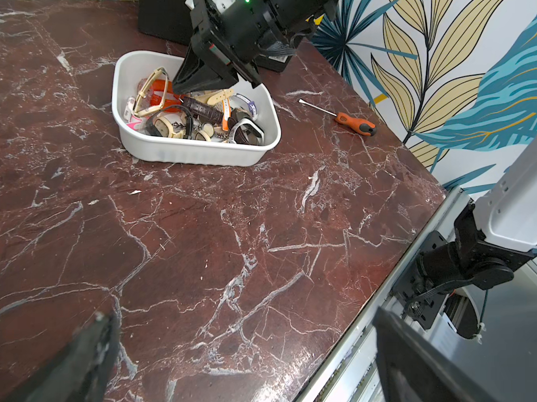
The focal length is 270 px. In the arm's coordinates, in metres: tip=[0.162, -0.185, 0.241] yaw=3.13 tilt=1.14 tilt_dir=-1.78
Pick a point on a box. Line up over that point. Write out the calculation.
Box: pixel (195, 150)
Going straight down, the gripper lands at: (155, 359)
Error right in the picture ≈ 0.004 m
Error up in the picture ≈ 0.228 m
Picture right, in the arm's axes = (cos(yaw), sin(yaw)) = (cos(3.13), sin(3.13)) = (-1.000, 0.012)
Picture up, in the arm's axes = (-sin(yaw), cos(yaw)) = (-0.012, -1.000)
Move = error right × picture right + error up × picture up = 0.004 × (-1.000, 0.012) + 0.228 × (-0.012, -1.000) = (-0.007, -0.228) m
Goal = tip + move = (0.162, -0.185) + (-0.007, -0.228) = (0.155, -0.413) m
Length of the move = √((-0.007)² + (-0.228)²) = 0.228 m
Lined up before moving (within 0.02 m)? 0.228 ≥ 0.02, so no
